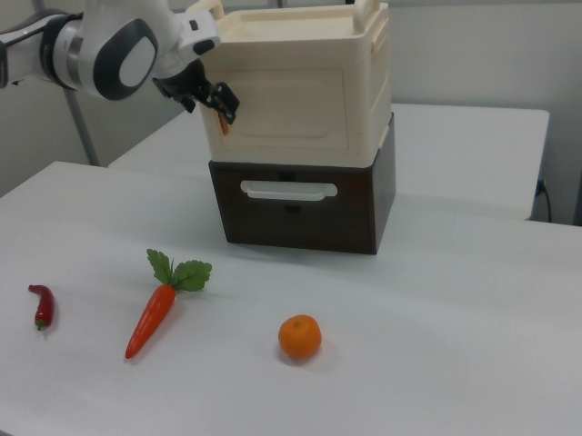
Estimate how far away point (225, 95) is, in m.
0.93
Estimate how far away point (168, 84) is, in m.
0.88
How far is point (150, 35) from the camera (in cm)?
75.3
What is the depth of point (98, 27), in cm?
70.9
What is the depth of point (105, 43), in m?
0.71
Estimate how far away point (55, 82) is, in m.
0.78
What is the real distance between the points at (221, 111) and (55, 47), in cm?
29.8
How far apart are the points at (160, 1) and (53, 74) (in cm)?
17.9
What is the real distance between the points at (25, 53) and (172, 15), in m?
0.21
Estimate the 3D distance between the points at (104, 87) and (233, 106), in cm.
26.5
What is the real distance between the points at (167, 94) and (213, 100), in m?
0.10
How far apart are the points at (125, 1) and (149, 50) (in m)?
0.07
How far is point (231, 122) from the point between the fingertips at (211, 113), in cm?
5.0
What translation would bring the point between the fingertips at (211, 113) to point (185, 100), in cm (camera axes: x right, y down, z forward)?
-4.5, -2.3, -0.9
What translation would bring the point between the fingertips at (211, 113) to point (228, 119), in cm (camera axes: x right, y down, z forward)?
3.6, 1.6, -3.4
